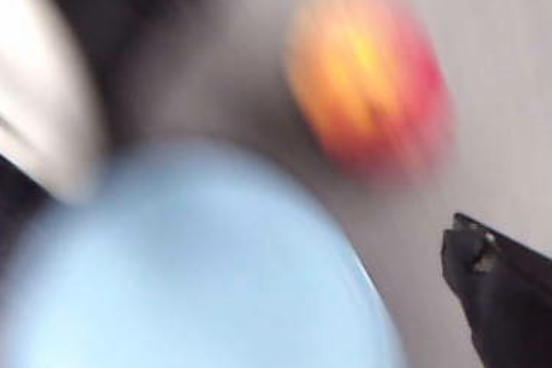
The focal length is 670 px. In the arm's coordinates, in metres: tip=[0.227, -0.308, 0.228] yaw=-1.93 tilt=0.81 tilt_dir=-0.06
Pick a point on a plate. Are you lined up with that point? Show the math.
Plate: at (198, 327)
Spot straight below the gripper: (364, 334)
Error right in the image ~ -0.085 m
Error up in the image ~ 0.005 m
Image right, in the arm's axes = (cos(yaw), sin(yaw)) = (cos(-1.93), sin(-1.93)) = (-0.352, -0.936)
Image up, in the arm's axes = (-sin(yaw), cos(yaw)) = (0.936, -0.352)
Move = error right * image right + error up * image up = -0.085 * (-0.352, -0.936) + 0.005 * (0.936, -0.352) = (0.035, 0.078) m
Target = tip + move = (0.227, -0.308) + (0.035, 0.078) = (0.262, -0.230) m
Length of the move = sqrt(0.035**2 + 0.078**2) = 0.085 m
Lined up (within 0.02 m)? 0.085 >= 0.02, so no
